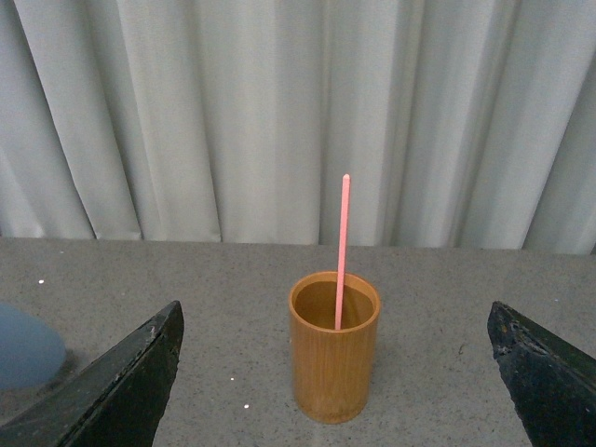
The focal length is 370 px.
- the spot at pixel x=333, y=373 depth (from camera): 32.6 centimetres
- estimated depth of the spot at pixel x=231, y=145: 58.2 centimetres
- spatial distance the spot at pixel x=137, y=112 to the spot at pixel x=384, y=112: 36.0 centimetres
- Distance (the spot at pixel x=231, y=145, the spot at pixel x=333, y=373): 38.9 centimetres
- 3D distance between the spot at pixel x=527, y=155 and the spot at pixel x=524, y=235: 14.7 centimetres
